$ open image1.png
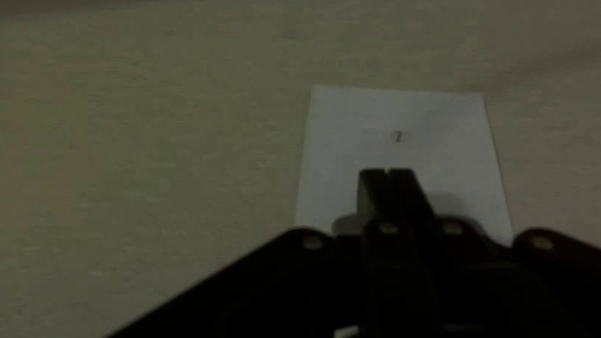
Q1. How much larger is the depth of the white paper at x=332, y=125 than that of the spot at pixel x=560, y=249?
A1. It's 0.123 meters farther away.

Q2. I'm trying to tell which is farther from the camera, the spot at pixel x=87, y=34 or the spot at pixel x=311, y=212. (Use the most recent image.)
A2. The spot at pixel x=87, y=34 is more distant.

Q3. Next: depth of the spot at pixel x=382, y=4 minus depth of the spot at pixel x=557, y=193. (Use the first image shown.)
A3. 0.090 meters more distance.

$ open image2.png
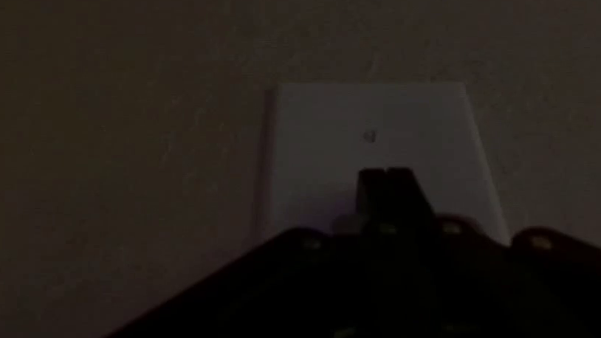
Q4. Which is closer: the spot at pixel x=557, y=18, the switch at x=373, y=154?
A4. That's the switch at x=373, y=154.

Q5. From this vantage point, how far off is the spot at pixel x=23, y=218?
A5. Somewhere near 0.187 meters.

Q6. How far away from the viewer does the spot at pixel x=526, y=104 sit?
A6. Looks like 0.217 meters.

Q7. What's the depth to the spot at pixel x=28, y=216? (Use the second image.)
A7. About 0.187 meters.

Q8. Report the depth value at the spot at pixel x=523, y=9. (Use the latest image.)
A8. I'd estimate 0.260 meters.

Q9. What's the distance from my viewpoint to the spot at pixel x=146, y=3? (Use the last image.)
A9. It's roughly 0.276 meters from the lens.

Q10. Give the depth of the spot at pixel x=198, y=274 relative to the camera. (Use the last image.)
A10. It's roughly 0.171 meters from the lens.

